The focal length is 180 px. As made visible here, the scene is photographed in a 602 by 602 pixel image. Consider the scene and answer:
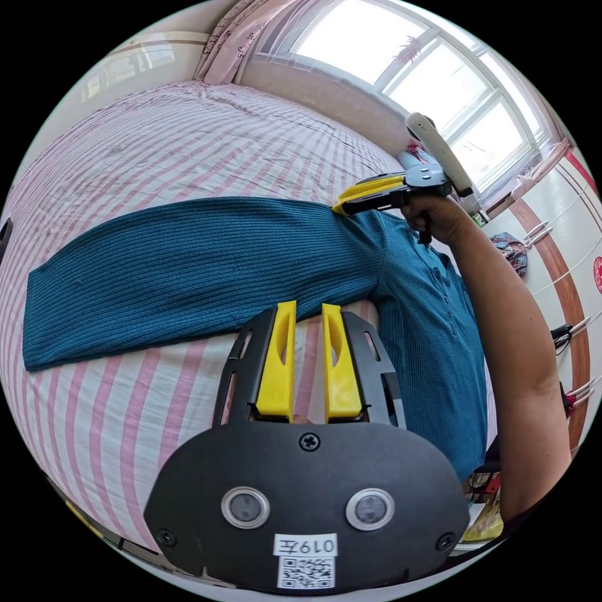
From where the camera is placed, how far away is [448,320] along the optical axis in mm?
395

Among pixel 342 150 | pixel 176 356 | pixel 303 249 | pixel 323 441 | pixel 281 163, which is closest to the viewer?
pixel 323 441

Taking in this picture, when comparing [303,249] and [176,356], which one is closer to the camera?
[176,356]

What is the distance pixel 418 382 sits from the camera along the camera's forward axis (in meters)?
0.264

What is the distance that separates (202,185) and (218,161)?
10.8 centimetres

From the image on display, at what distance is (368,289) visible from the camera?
289mm

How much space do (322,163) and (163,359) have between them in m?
0.667

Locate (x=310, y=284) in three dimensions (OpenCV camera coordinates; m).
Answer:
(0.013, -0.023, 0.249)

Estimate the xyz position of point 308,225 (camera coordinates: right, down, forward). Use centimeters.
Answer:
(1.2, -13.1, 29.3)

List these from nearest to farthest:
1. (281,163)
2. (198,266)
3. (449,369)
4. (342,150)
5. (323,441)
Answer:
1. (323,441)
2. (198,266)
3. (449,369)
4. (281,163)
5. (342,150)

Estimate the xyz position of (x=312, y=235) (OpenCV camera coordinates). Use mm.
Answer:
(19, -111, 286)

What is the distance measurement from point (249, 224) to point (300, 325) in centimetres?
16.5

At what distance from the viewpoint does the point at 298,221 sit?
0.932 ft

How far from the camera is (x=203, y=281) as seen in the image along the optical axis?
0.192m

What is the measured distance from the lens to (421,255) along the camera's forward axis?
0.472m

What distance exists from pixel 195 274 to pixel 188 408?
0.152 meters

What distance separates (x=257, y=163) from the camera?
13.87 inches

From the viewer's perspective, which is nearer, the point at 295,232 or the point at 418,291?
the point at 295,232

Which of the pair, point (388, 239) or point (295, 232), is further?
point (388, 239)

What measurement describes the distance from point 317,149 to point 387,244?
50.0cm

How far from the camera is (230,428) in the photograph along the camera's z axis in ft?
0.160

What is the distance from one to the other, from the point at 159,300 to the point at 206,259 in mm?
76

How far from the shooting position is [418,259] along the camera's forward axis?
17.23 inches
